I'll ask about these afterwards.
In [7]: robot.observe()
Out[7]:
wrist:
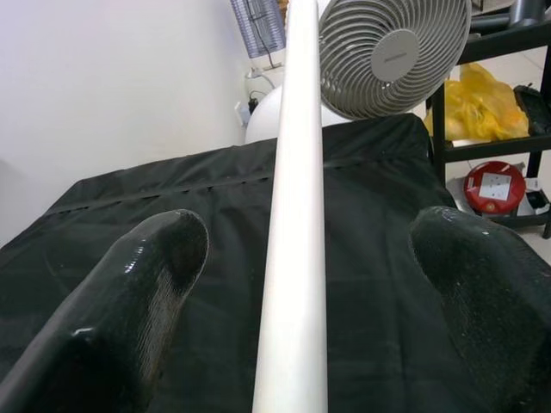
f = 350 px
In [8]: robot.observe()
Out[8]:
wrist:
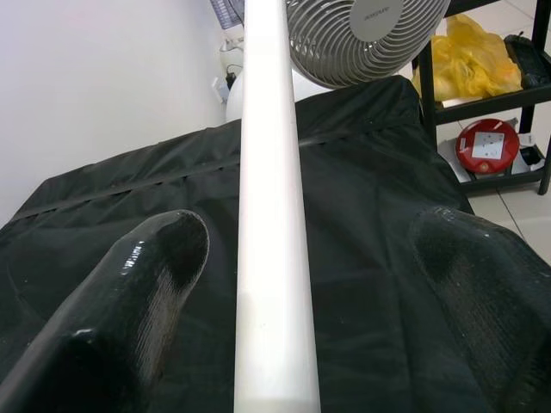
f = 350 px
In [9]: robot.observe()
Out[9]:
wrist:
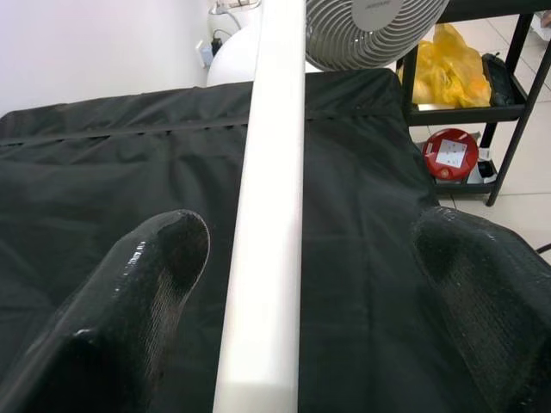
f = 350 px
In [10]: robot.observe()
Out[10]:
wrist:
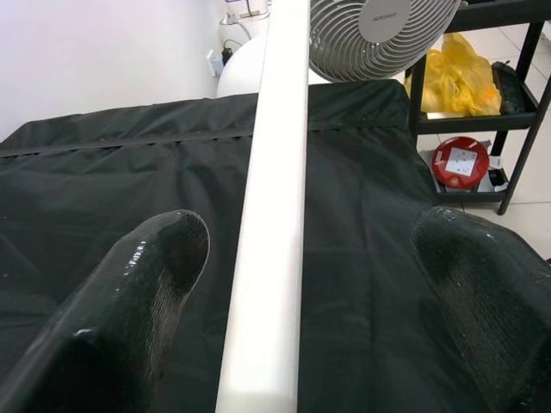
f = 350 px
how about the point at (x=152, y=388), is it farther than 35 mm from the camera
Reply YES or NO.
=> YES
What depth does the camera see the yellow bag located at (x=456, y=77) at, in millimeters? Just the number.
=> 935
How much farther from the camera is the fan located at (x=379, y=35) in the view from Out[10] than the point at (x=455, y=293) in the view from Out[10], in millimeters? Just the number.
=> 408
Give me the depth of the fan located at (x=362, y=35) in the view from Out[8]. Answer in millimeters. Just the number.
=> 465
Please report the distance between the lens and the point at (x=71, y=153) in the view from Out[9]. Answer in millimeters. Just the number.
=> 411
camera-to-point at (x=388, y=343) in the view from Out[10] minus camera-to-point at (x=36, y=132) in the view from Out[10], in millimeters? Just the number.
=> -319
